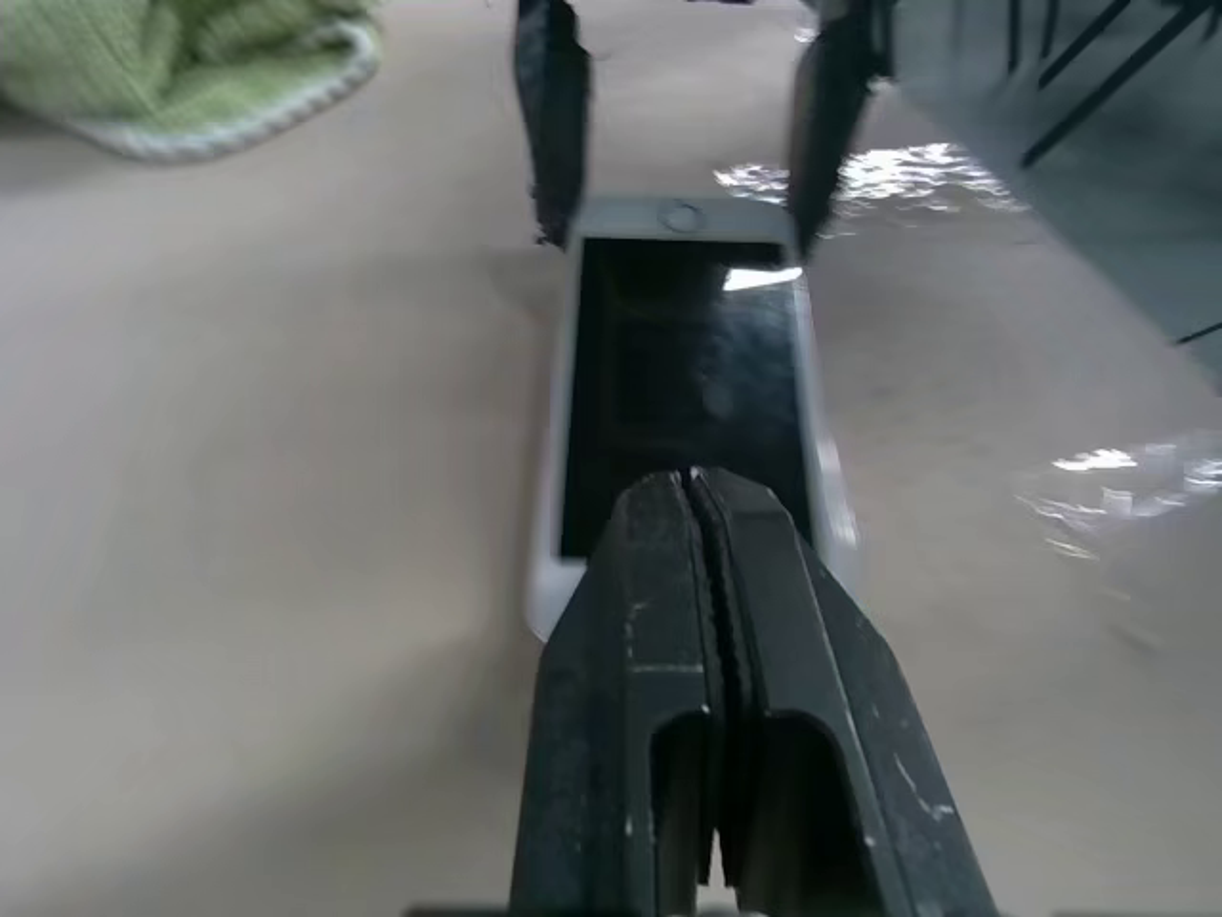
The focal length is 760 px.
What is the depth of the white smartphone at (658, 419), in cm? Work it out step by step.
Real size ≈ 5.5 cm
Edges: (548, 419), (825, 419)
Apparent size = 825 - 548 = 277 px
Depth = focal length · real size / apparent size = 760 · 5.5 / 277 = 15.1 cm
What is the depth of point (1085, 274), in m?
0.21
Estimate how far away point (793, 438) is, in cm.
14.4
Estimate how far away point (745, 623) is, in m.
0.07
